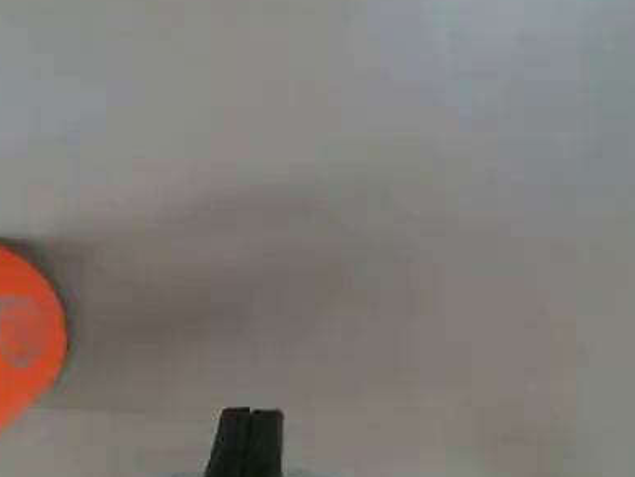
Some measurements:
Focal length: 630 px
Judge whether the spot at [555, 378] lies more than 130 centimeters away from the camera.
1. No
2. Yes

1

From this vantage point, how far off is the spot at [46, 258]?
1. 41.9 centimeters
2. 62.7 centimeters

2

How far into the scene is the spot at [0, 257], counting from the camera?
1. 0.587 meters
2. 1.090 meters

1

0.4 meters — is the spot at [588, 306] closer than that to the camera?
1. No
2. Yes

1

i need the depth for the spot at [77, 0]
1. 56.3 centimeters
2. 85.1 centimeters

1

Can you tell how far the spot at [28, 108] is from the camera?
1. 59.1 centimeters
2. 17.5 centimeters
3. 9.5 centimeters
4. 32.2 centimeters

1

